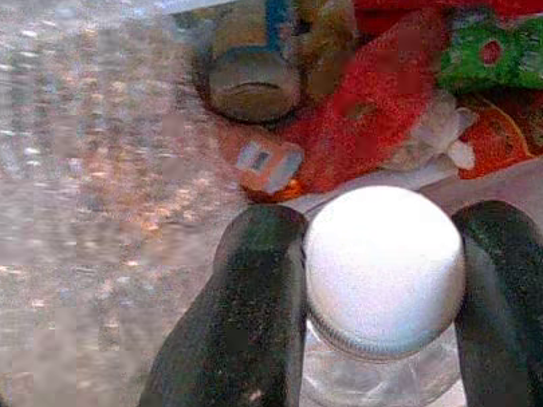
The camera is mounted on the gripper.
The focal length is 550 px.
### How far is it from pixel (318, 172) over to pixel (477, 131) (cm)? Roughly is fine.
16

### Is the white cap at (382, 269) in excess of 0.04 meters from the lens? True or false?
True.

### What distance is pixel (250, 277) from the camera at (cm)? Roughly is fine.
8

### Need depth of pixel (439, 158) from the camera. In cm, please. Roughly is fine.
50

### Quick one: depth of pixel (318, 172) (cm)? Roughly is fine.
51

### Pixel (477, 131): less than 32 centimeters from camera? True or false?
False.

